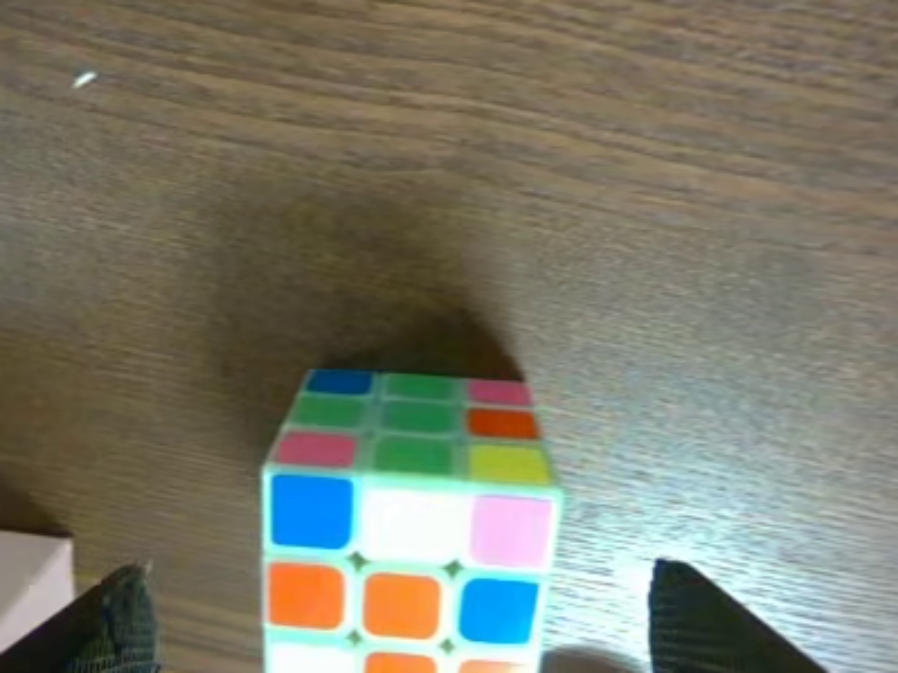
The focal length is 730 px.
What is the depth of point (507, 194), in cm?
17.2
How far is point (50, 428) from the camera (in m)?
0.200
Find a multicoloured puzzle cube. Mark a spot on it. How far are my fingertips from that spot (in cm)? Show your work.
Where the fingertips would meet: at (381, 607), depth ≈ 9.5 cm
Multicoloured puzzle cube: at (412, 491), depth ≈ 13.5 cm
Forward = object depth - fingertip depth = 13.5 - 9.5 = 4.0 cm
Right of the fingertips ≈ 0.6 cm
Down from the fingertips ≈ -0.7 cm
Distance = sqrt(forward^2 + right^2 + down^2) = sqrt(4.0^2 + 0.6^2 + (-0.7)^2) = 4.1 cm
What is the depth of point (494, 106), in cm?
16.7
